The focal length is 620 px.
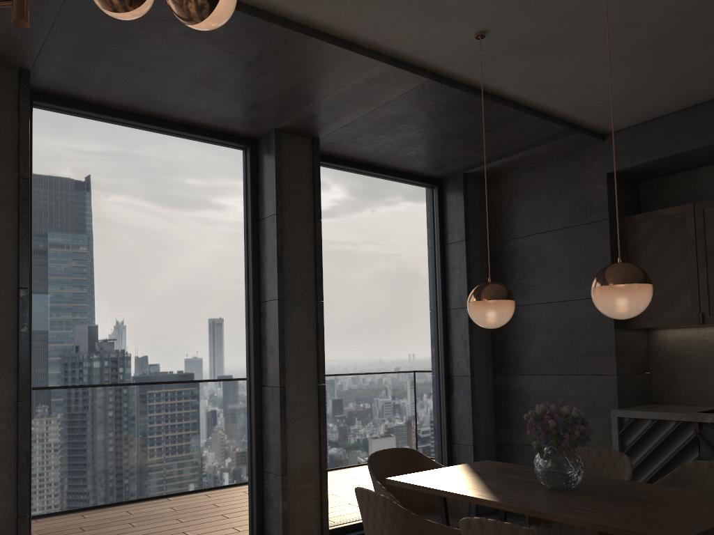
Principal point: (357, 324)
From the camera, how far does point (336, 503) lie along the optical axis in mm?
4782

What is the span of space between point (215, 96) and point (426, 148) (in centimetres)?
176

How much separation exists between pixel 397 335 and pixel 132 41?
304cm

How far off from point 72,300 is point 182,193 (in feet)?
3.37

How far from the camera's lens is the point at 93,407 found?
12.3 ft

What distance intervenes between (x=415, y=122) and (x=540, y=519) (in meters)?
2.70

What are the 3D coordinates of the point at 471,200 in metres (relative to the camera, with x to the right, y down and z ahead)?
(1.03, -1.12, 5.55)

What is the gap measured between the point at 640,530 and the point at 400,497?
1737mm

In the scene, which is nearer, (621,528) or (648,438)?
(621,528)

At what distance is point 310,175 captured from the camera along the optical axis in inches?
177

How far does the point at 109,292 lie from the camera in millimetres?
3841

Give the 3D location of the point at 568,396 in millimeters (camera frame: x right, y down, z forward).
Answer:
(1707, 582, 4968)

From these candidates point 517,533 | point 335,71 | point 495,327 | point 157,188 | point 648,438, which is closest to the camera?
point 517,533

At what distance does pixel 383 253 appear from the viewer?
17.2ft

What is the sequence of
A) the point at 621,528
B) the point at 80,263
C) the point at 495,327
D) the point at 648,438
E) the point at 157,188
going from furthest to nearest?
the point at 648,438 > the point at 157,188 > the point at 80,263 > the point at 495,327 > the point at 621,528

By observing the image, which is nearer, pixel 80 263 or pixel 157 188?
pixel 80 263

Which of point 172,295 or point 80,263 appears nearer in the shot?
point 80,263

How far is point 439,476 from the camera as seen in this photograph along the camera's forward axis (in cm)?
313

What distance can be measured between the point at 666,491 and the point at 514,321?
112 inches

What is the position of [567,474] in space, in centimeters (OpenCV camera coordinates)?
(92, 66, 269)

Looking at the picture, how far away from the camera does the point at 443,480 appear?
3.04 m

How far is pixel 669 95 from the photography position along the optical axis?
405 centimetres

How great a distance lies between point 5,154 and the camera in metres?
3.30
